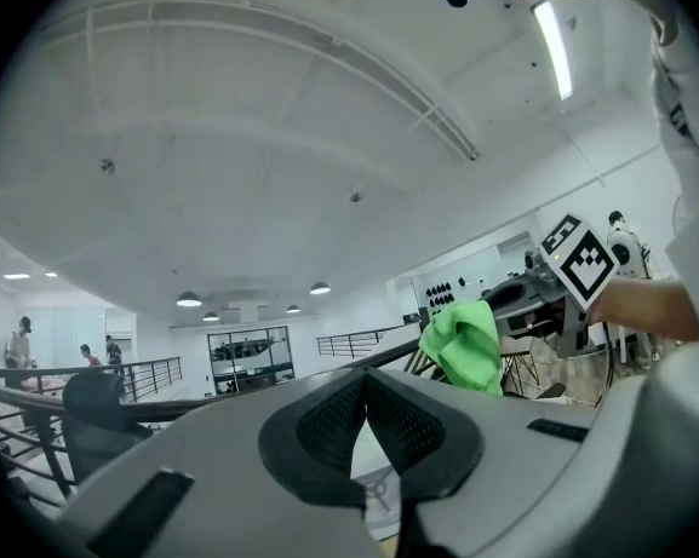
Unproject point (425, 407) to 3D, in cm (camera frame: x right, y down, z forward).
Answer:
(3.0, 5.2, 6.1)

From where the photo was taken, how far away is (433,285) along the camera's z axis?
4.79 metres

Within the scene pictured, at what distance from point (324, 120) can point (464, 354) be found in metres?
2.56

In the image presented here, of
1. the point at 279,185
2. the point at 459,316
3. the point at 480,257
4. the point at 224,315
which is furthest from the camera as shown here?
the point at 224,315

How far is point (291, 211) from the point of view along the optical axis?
10.069 feet

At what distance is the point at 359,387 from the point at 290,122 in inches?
101.42

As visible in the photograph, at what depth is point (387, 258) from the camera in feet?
12.59

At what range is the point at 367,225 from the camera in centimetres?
391.8

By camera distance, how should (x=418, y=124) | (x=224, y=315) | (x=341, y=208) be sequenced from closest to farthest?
1. (x=418, y=124)
2. (x=341, y=208)
3. (x=224, y=315)

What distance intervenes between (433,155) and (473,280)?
310.3 cm

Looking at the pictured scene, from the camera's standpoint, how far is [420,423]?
0.196 feet

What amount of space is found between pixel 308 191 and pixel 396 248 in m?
2.02

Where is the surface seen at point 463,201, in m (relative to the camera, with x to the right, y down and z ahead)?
(1.894, -1.305, 2.590)

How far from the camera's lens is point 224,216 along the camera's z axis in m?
2.71

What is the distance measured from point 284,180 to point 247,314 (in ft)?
13.89

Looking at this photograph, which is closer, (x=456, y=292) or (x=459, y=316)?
(x=459, y=316)

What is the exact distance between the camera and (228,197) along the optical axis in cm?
243.7

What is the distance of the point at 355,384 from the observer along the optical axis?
9.4 cm

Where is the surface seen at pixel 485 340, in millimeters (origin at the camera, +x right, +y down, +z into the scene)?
(160, 75, 179)

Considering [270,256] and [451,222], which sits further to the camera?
[270,256]

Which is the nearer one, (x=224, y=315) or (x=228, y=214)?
(x=228, y=214)

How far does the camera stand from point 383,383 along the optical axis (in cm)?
8.7

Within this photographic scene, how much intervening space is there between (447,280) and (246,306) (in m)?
5.85
